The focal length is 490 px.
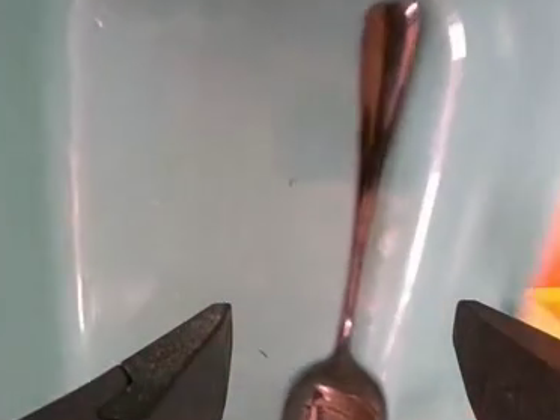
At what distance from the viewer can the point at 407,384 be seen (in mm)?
203

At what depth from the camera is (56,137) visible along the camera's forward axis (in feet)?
0.662

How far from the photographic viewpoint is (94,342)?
0.235 meters

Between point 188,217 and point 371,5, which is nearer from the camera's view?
point 371,5

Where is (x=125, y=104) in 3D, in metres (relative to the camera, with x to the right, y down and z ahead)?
(-0.060, -0.041, 0.194)

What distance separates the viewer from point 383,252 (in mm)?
186

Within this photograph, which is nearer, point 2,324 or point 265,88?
point 265,88

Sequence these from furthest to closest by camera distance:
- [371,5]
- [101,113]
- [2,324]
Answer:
[2,324] > [101,113] > [371,5]

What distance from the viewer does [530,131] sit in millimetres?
162

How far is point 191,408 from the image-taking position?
0.076m

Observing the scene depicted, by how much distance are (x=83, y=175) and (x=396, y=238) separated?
131 millimetres

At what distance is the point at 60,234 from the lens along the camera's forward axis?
217 millimetres

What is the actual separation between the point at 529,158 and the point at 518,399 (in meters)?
0.111

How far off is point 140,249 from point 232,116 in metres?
0.073

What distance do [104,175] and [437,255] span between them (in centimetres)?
13.8

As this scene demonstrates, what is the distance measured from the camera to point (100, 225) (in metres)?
0.214

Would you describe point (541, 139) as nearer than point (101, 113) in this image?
Yes

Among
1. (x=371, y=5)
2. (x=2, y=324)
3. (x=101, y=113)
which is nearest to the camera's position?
(x=371, y=5)

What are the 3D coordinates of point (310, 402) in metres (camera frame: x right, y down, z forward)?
(0.014, 0.086, 0.213)

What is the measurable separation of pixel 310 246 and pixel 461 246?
57 mm

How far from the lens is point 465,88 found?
0.163 metres

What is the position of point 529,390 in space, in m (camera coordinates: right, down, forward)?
(0.040, 0.029, 0.074)

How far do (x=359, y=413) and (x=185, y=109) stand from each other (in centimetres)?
14.7
